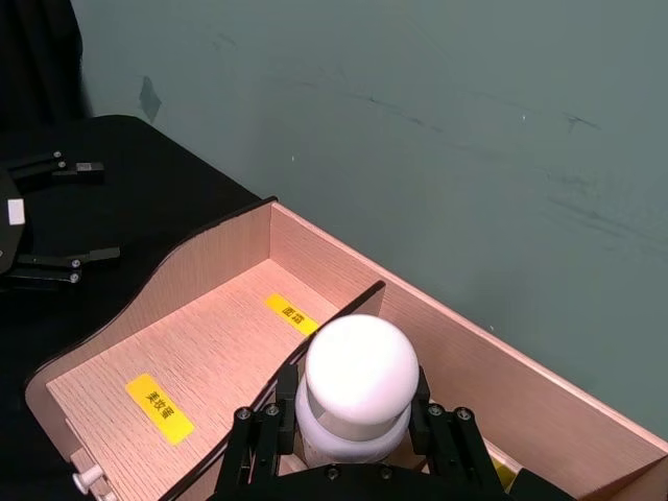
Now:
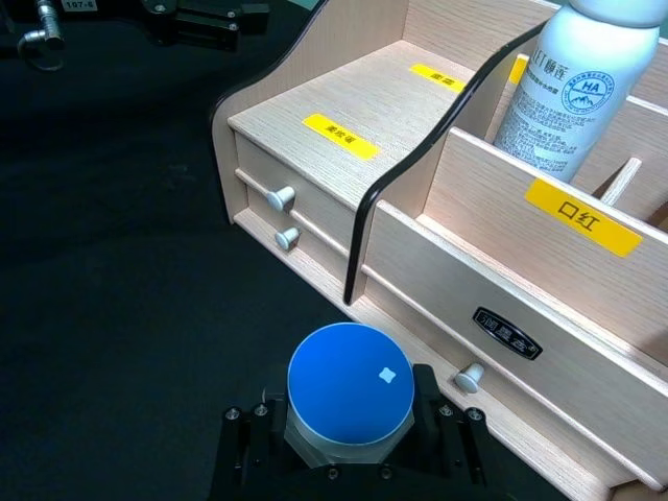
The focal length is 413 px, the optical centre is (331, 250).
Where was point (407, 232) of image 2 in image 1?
out of view
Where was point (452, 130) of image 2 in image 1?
hidden
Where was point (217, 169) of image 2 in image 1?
[39, 425]
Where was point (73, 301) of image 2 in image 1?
out of view
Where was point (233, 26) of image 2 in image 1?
[74, 277]
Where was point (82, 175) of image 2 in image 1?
out of view
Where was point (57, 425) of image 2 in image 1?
out of view
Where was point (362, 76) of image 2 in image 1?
[212, 314]
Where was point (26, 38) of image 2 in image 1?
out of view
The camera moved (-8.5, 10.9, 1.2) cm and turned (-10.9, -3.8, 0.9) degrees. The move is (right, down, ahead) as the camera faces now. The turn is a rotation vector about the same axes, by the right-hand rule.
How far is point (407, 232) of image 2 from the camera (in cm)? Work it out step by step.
Match in image 1: out of view, so can't triangulate
Estimated depth ≈ 18.5 cm
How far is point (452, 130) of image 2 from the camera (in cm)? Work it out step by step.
Match in image 1: hidden, so can't triangulate
Estimated depth ≈ 20.7 cm
